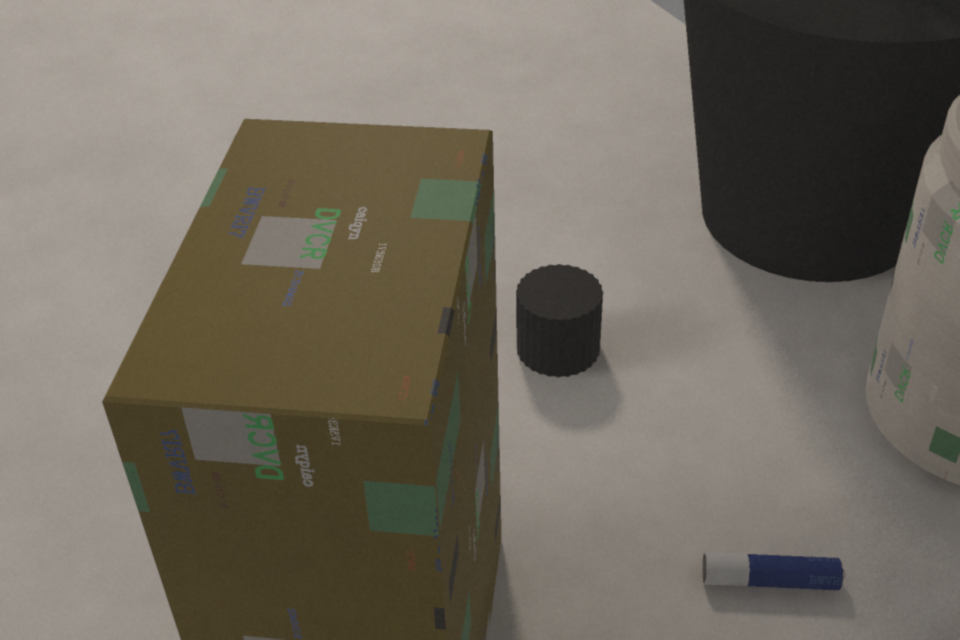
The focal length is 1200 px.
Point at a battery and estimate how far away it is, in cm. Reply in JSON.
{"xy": [772, 571], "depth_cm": 39.0}
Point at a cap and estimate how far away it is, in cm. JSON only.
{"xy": [558, 320], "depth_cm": 45.4}
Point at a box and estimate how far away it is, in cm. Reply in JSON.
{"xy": [324, 391], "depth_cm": 23.5}
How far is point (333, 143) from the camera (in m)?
0.301
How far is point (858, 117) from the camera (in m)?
0.442
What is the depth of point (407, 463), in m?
0.237
